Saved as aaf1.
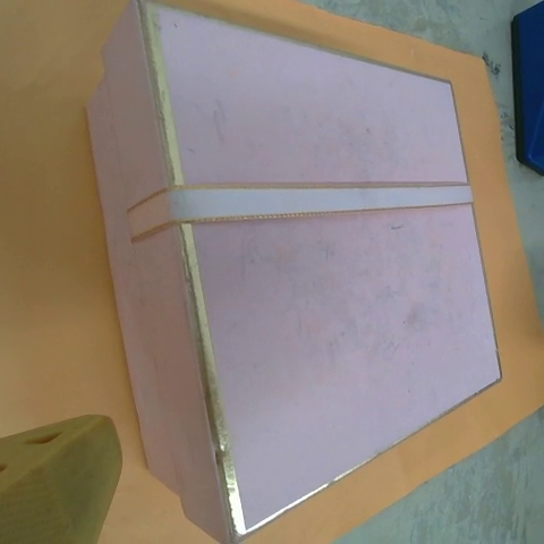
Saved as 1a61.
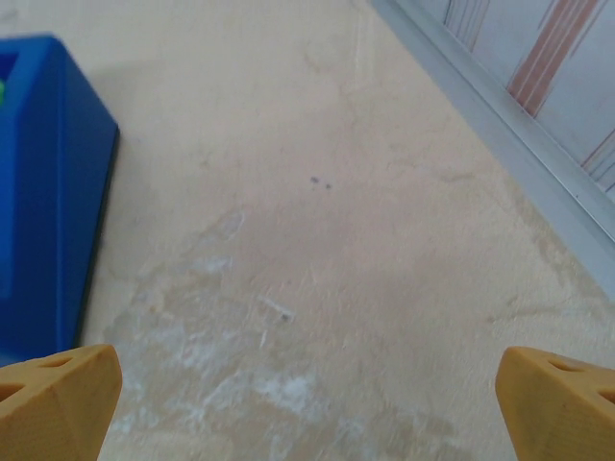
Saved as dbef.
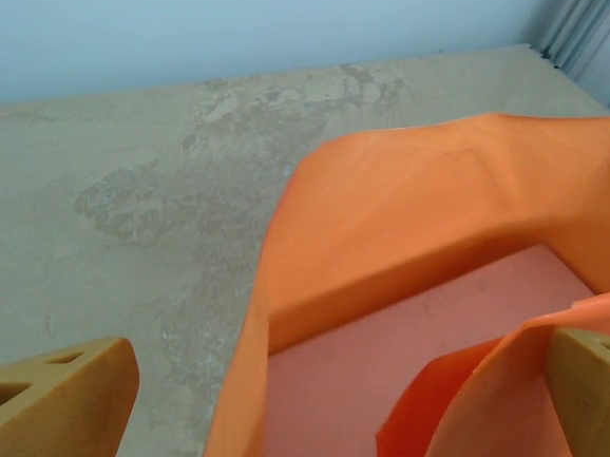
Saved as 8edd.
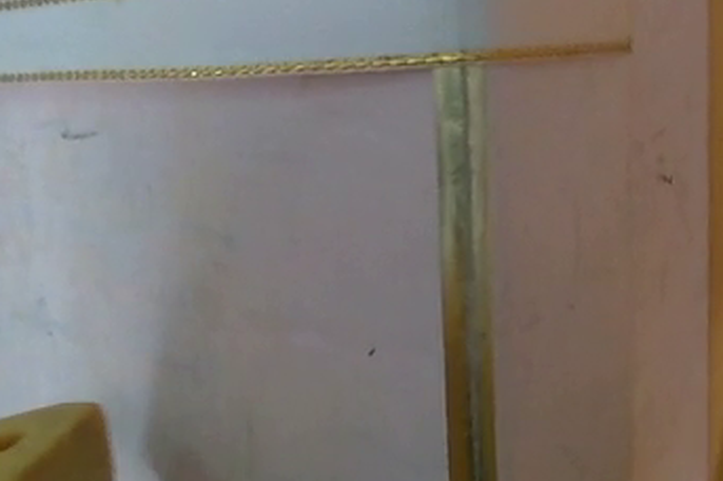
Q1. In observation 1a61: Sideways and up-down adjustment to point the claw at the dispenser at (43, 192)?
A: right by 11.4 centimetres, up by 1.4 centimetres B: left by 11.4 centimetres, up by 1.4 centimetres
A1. B

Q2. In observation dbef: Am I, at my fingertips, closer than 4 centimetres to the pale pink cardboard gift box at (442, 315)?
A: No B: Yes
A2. A

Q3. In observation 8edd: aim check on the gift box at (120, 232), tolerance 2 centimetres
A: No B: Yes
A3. A

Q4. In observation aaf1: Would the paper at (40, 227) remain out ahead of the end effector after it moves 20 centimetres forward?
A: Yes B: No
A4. B

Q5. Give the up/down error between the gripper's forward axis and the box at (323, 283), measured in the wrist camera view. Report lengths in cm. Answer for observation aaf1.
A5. Up by 0.3 centimetres

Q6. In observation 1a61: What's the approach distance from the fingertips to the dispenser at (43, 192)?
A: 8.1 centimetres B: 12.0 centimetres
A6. A

